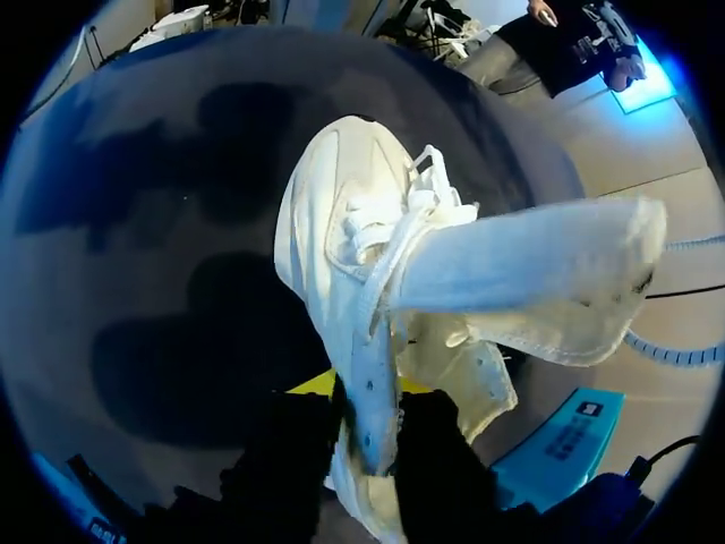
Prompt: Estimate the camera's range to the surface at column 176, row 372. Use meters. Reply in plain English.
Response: The camera is 0.126 meters from the surface at column 176, row 372.

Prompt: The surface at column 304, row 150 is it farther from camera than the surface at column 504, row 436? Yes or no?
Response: no

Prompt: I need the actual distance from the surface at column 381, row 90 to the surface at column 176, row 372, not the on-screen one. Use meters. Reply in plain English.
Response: Best guess: 0.335 meters.

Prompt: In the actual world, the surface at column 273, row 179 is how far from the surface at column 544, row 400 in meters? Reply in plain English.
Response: Roughly 0.483 meters in a straight line.

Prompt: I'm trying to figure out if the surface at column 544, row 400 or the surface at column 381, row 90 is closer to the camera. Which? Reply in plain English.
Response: The surface at column 381, row 90 sits closer.

